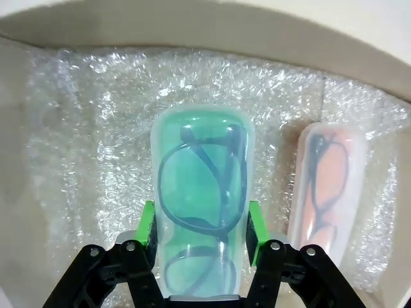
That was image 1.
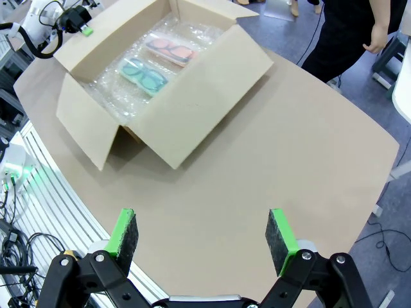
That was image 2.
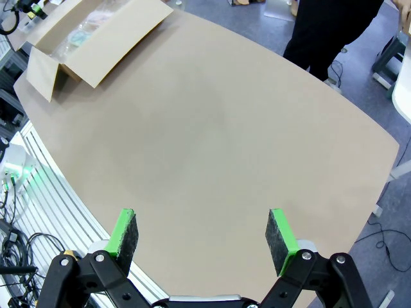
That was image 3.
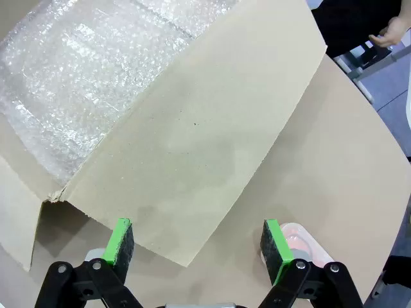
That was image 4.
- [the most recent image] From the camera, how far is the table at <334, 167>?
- 28.0cm.
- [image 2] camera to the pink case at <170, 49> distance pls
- 55.7cm.
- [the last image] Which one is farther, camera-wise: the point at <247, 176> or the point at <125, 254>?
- The point at <247, 176>.
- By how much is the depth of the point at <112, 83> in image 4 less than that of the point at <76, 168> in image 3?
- 30.0cm.
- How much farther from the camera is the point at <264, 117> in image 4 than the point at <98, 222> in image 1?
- 3.5cm.
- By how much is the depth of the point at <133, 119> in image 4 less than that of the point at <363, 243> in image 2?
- 87.1cm.
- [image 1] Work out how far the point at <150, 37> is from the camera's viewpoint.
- 12.4cm.
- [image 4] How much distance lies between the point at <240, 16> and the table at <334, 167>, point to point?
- 22.4cm.
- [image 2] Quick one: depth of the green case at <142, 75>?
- 53.6cm.
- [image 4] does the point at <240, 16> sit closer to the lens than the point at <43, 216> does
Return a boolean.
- True
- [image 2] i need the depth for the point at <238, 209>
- 44.7cm.
